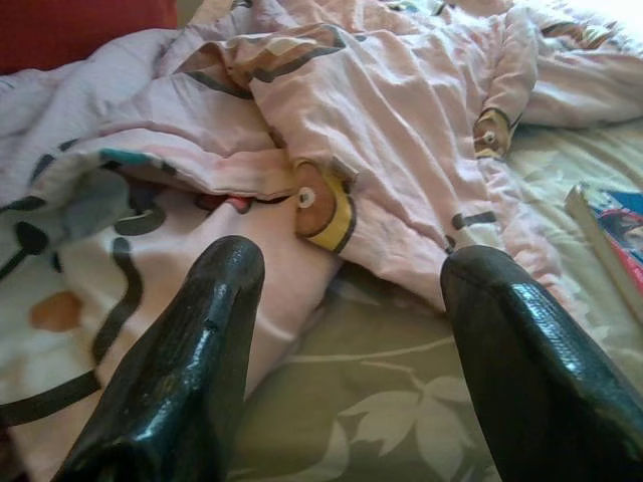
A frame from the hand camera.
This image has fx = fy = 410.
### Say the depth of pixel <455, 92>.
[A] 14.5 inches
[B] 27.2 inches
A

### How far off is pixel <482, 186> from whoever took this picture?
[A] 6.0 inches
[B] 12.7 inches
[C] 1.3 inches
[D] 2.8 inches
B

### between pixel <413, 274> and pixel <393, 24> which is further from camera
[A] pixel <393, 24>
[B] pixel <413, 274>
A

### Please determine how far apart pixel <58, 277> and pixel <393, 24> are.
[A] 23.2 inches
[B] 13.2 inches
A

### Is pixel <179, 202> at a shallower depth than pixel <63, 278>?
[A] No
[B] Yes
A

